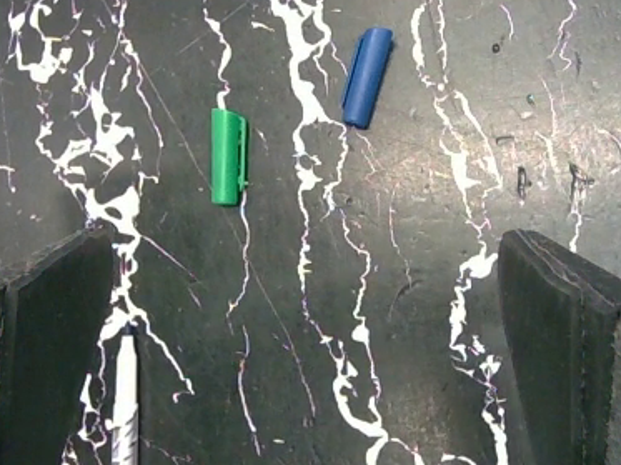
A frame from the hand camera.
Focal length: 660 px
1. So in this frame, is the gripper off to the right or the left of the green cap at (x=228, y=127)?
right
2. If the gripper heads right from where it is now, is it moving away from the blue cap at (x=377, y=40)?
no
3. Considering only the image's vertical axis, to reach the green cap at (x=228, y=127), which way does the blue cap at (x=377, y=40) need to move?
down
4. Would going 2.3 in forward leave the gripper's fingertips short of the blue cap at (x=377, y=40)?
yes
